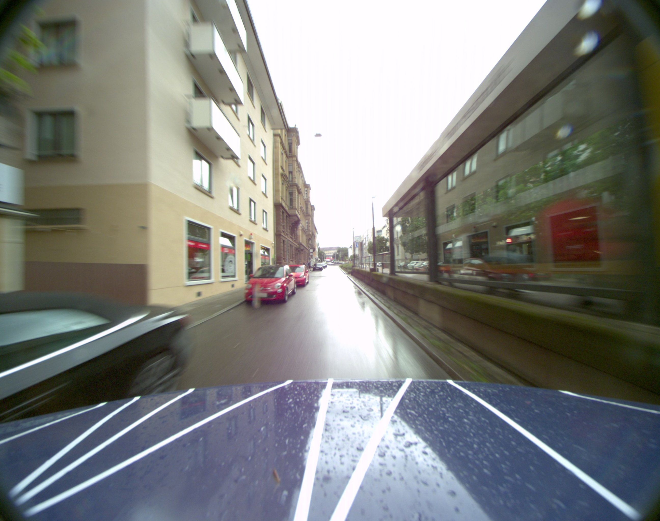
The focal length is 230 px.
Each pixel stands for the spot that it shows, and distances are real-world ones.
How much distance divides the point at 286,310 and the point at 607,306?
7.57 meters

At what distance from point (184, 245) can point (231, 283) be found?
422cm

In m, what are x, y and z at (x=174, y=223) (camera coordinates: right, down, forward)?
(-5.54, -1.40, 8.18)

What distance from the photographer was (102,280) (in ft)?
18.3

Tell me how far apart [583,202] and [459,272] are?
88.6 inches

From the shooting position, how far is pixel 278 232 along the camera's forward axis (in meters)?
25.3

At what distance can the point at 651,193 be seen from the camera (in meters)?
1.58

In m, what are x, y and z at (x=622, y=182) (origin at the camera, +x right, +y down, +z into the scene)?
(2.22, -0.61, 1.77)

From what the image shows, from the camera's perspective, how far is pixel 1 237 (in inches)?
152

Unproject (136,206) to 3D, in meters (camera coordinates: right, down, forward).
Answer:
(-5.85, -1.68, 6.95)

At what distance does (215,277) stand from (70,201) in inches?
206

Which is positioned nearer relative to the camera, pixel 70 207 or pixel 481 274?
pixel 481 274

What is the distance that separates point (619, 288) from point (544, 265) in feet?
2.18

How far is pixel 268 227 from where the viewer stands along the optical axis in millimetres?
20363

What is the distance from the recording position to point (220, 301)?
31.9 feet

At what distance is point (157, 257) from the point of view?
291 inches

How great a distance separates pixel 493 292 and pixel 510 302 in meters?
0.50

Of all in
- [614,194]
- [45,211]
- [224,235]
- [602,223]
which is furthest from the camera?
[224,235]

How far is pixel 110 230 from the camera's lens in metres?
6.92

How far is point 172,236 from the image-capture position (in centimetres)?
807

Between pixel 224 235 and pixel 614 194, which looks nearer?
pixel 614 194

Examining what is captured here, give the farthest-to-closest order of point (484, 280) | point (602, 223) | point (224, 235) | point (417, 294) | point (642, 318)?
point (224, 235) > point (417, 294) > point (484, 280) > point (602, 223) > point (642, 318)

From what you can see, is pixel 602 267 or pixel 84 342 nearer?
pixel 84 342
